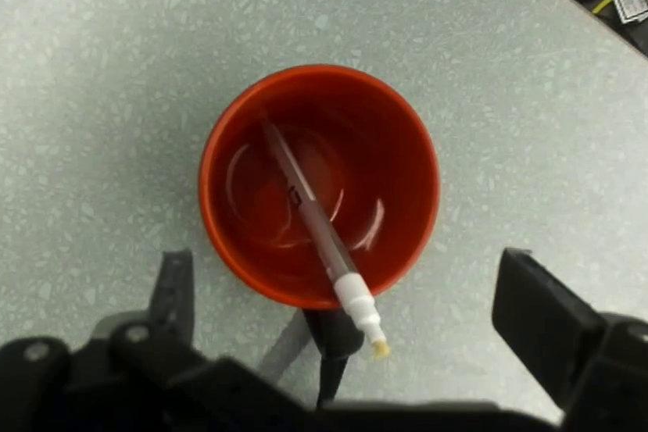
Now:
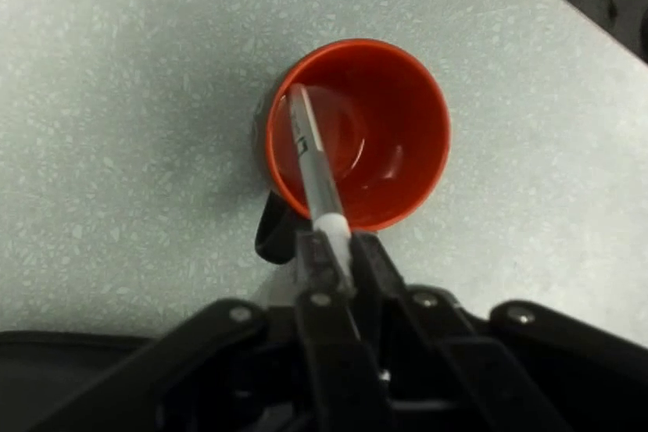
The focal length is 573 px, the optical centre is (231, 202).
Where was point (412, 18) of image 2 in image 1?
[450, 58]
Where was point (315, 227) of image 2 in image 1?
moved
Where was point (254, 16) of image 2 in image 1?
[266, 48]
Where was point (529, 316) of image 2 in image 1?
on the gripper
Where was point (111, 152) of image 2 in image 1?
[91, 198]
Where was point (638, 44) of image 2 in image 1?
out of view
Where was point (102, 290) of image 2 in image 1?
hidden
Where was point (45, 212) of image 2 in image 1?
[9, 265]
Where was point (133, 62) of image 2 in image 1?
[123, 95]
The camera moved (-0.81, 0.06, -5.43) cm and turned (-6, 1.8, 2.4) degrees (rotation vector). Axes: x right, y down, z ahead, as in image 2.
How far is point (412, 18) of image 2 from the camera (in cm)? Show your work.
Match in image 1: (450, 58)
Lens distortion: small
Corrected for the turn = (450, 58) rotated by (6, -1.8, -2.4) degrees = (429, -15)
Parallax in y = -15 - 18 = -33 px
Pixels from centre = -15 - 202 = -217 px
Depth = (focal length · move down - pixels from centre · move ahead) / parallax = (573 · 0.06 - (-217) · (-5.43)) / (-33) = (34.38 - 1178.31) / (-33) = -1143.93 / (-33) = 34.7 cm
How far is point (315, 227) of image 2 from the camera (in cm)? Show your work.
Match in image 1: it moved, so can't triangulate
Depth by eye ≈ 17.6 cm
